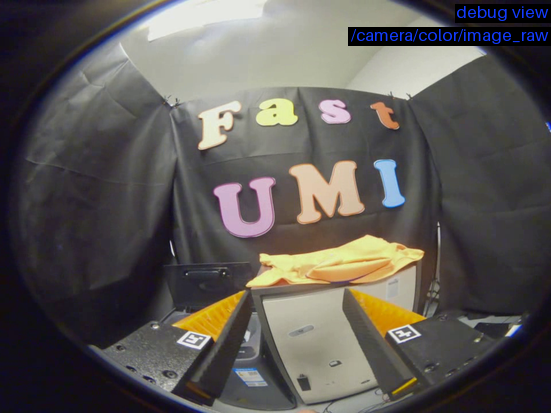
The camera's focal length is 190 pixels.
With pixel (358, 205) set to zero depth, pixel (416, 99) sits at five inches.
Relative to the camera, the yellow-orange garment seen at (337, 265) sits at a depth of twelve inches.
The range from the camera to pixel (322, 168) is thirty-six inches.
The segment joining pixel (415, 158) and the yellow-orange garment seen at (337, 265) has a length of forty-four inches.
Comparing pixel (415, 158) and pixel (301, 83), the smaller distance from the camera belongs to pixel (415, 158).
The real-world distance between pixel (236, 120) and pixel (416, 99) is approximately fifty-eight inches.
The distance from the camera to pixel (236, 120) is thirty-seven inches.
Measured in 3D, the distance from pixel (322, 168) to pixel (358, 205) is eleven inches.
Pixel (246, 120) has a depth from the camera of thirty-seven inches.
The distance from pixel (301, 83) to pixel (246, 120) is sixty-one inches.
